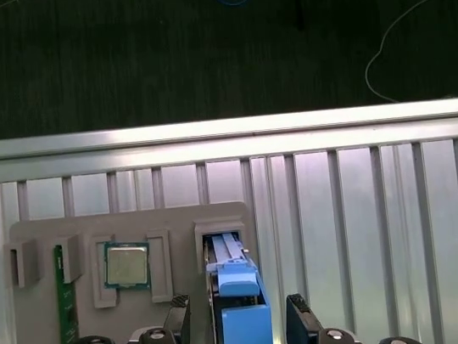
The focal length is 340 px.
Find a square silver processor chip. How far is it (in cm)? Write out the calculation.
Position in the image: (125, 259)
Edges: (106, 265), (148, 265)
Size in the image = 148 - 106 = 42 px
Actual size: about 3.3 cm
Depth = focal length * actual size / size in the image = 340 * 3.3 / 42 = 26.7 cm
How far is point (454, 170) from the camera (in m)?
0.303
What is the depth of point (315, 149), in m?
0.300
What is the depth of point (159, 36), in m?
1.117
